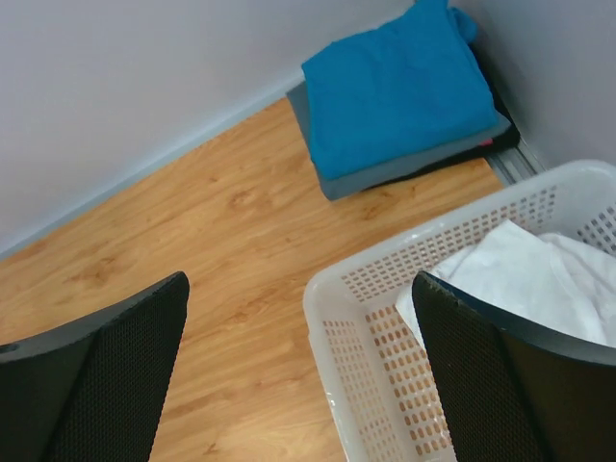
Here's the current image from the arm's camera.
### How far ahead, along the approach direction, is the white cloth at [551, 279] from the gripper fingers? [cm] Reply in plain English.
In the gripper's forward direction, the gap from the tips to the white cloth measures 13.4 cm.

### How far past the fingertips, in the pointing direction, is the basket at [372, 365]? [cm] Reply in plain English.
In the pointing direction, the distance still to close between the jaws and the basket is 8.7 cm.

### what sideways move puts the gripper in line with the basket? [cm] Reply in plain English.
The horizontal offset in the image from the tool tip to the basket is 8.5 cm right.

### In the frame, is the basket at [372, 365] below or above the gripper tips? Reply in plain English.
In the frame, the basket at [372, 365] is below the gripper tips.

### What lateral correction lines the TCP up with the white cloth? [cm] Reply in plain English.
Relative to the jaws, the side-to-side position of the white cloth is 26.5 cm right.

